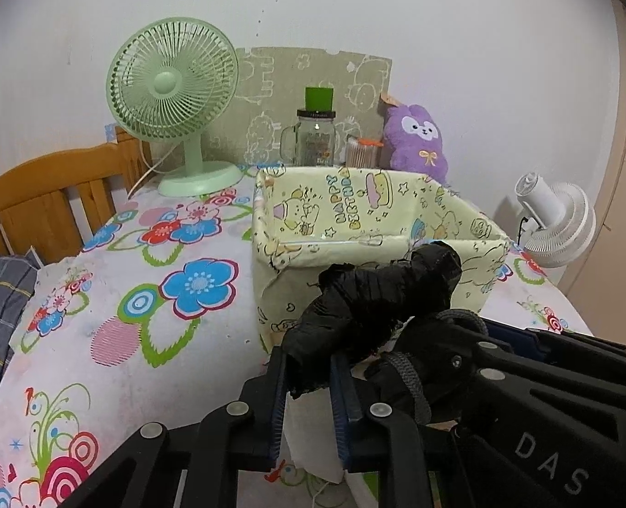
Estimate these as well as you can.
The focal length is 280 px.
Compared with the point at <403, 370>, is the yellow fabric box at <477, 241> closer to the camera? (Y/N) N
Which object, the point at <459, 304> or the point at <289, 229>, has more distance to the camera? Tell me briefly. I'd go with the point at <289, 229>.
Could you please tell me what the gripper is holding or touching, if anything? A crumpled, shiny black item
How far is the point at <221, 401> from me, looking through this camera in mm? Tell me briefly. That's 170mm.
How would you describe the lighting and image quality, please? Soft indoor light, fairly clear but slightly grainy
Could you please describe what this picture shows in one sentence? A black gripper holds a crumpled black item in front of a pale yellow patterned fabric box on a table with a floral cloth, with two fans, a jar mug and a purple plush toy around it.
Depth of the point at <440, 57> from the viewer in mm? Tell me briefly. 518mm.
